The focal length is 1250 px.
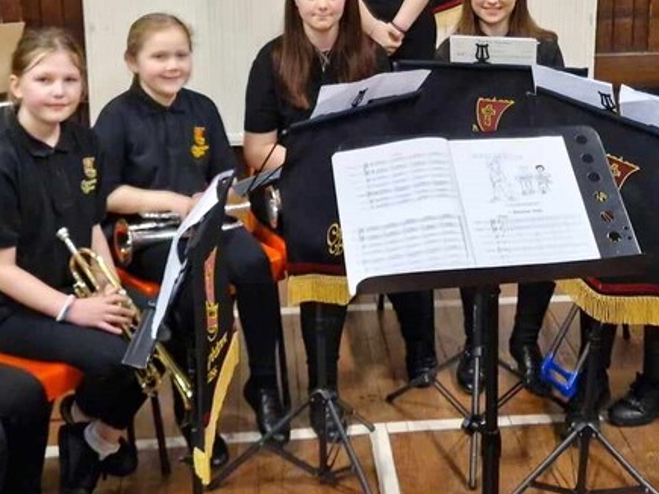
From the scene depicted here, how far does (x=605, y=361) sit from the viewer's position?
3.70m

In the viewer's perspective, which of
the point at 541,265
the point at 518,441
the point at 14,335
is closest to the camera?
the point at 541,265

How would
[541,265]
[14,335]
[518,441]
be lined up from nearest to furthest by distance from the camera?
[541,265]
[14,335]
[518,441]

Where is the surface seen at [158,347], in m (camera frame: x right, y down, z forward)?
(-0.36, 0.21, 2.68)

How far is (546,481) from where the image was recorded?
3428 millimetres

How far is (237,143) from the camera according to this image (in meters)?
6.05

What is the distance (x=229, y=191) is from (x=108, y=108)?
1306mm

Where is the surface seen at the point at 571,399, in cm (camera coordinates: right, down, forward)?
(72, 45, 370)

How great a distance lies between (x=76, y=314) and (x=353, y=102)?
868 mm

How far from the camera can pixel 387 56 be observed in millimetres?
3972

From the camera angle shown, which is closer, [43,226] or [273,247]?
[43,226]

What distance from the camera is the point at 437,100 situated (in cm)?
287

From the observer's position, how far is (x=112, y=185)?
3.55 m

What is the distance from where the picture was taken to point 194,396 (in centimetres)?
246

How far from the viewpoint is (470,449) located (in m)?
3.56

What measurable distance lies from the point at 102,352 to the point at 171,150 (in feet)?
2.54

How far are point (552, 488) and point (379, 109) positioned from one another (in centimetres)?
127

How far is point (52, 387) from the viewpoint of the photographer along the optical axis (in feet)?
9.83

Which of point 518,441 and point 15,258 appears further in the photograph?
point 518,441

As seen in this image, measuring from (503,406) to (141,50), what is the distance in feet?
4.95

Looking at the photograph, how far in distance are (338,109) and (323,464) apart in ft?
3.81

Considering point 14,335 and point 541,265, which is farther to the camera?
point 14,335

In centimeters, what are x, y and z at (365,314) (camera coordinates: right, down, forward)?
(13, 24, 456)
